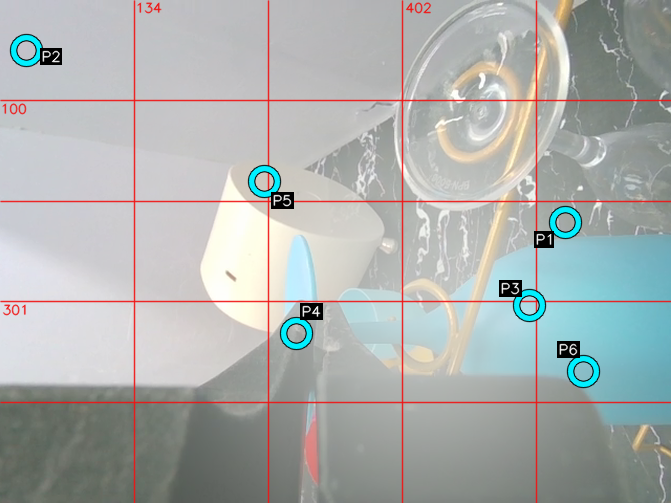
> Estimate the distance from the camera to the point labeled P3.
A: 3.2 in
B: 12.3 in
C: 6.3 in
C
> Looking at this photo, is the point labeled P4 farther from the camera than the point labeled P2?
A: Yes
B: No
B
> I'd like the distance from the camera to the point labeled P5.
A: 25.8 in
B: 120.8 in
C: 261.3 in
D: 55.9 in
A
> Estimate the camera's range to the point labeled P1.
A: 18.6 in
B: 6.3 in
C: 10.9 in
A
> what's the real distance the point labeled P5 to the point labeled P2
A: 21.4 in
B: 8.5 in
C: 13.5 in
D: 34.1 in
C
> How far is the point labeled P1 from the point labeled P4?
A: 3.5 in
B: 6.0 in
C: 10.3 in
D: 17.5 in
D
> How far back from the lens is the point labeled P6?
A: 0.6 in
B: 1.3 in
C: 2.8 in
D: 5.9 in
D
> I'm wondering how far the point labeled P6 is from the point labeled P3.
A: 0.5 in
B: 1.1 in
B
